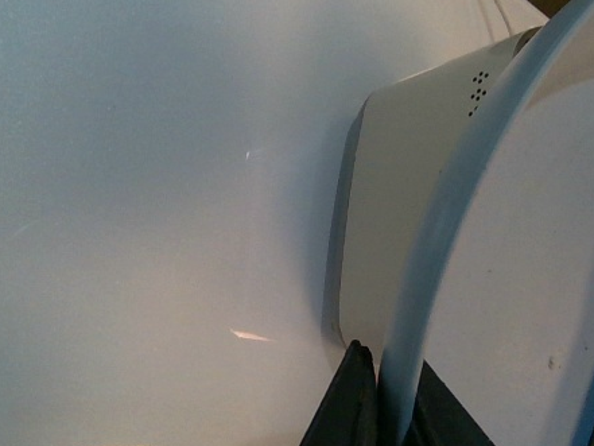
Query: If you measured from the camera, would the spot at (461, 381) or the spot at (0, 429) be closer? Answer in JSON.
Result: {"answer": "spot at (461, 381)"}
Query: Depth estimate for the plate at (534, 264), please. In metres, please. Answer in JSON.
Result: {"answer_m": 0.122}
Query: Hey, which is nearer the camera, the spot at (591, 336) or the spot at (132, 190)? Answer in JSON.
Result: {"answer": "spot at (591, 336)"}
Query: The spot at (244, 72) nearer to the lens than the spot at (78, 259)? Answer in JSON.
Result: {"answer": false}
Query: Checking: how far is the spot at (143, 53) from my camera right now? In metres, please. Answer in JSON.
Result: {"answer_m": 0.377}
